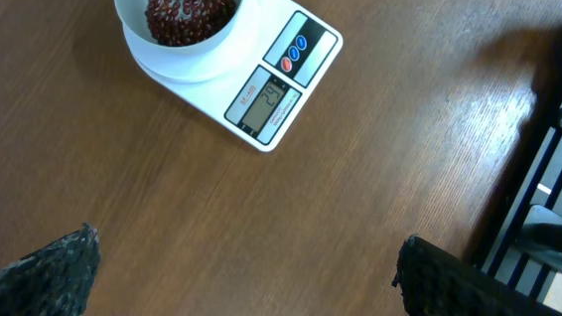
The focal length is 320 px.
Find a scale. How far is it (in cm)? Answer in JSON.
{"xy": [247, 81], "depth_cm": 33.6}
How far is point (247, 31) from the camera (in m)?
0.332
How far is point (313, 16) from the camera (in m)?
0.346
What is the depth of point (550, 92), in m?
0.341
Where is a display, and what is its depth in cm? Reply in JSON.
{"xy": [271, 93], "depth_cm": 33.6}
